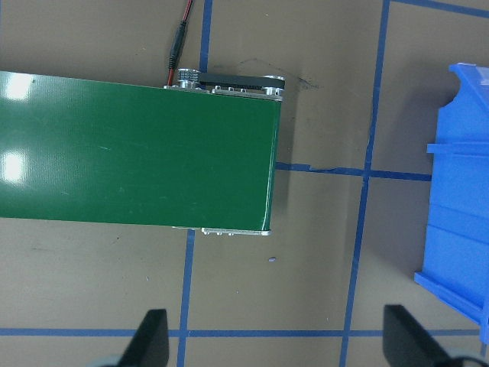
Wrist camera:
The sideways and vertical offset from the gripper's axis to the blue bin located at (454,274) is 25.8 cm right and 8.8 cm down.
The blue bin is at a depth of 45.9 cm.
